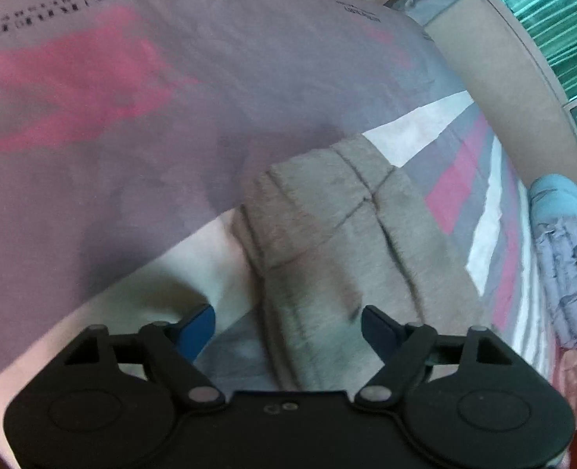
(1) Estimate depth: the surface at (347,91). In cm, please. A rough figure will do. Answer in JSON.
Solution: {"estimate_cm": 28}
(2) Camera-to-surface at (276,4) range in cm? A rough figure will do. Answer in JSON.
Solution: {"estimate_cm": 29}
(3) closer one? the surface at (285,447) / the surface at (220,341)
Answer in JSON.
Solution: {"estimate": "surface at (285,447)"}
